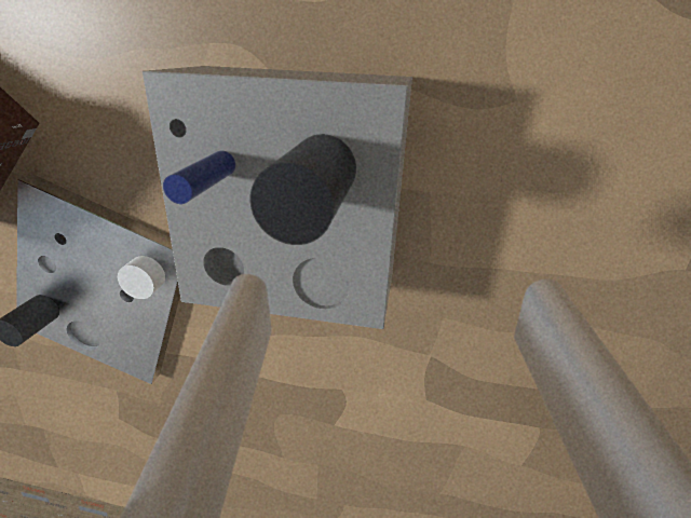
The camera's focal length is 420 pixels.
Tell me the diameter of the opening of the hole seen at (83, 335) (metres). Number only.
0.029
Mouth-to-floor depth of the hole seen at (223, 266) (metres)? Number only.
0.012
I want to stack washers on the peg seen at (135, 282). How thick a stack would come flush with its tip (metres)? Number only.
0.015
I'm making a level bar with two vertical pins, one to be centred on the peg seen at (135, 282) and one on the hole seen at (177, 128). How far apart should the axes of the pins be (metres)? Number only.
0.131
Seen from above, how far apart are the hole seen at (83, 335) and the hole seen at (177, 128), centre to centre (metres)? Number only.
0.228
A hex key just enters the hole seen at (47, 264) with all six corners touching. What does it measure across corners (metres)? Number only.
0.015
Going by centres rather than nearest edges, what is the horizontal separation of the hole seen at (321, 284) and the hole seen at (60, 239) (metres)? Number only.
0.203
